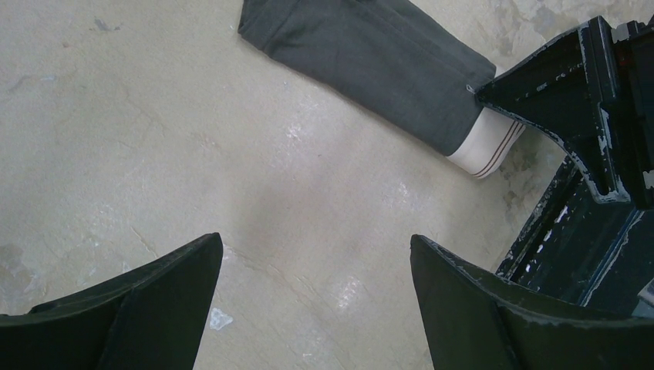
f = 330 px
<question>Distance the end effector must still advance to come level with the grey cloth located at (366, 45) (centimeters)?</question>
<answer>17.2</answer>
<question>Sighting down the gripper, is the grey cloth within 5 cm of that line? Write 1 for yes and 0 for no.</question>
<answer>1</answer>
